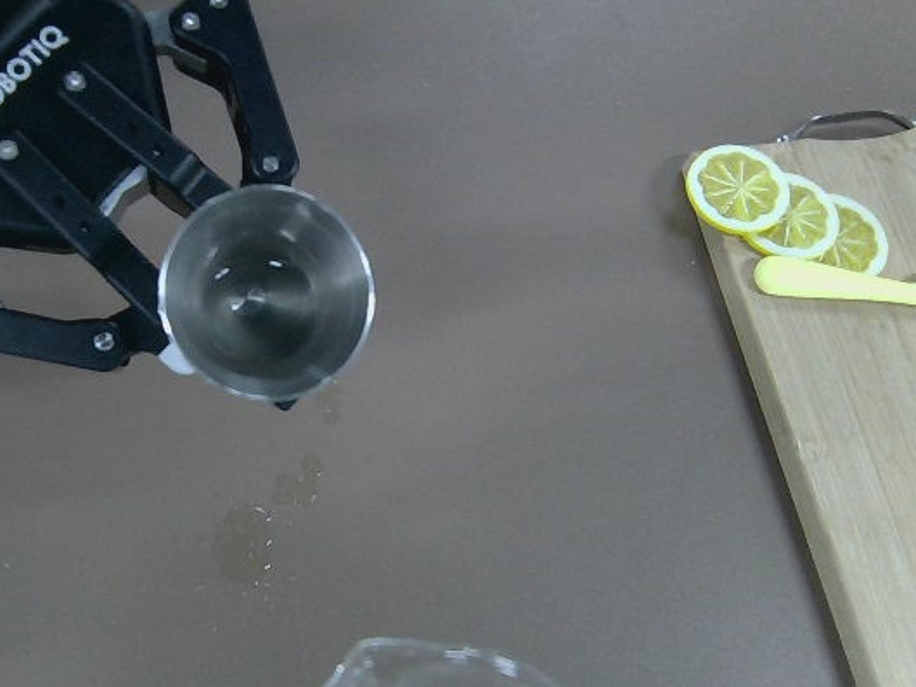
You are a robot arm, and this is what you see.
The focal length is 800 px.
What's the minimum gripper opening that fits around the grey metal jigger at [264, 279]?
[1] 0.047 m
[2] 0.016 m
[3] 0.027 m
1
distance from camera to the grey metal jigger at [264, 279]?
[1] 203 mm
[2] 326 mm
1
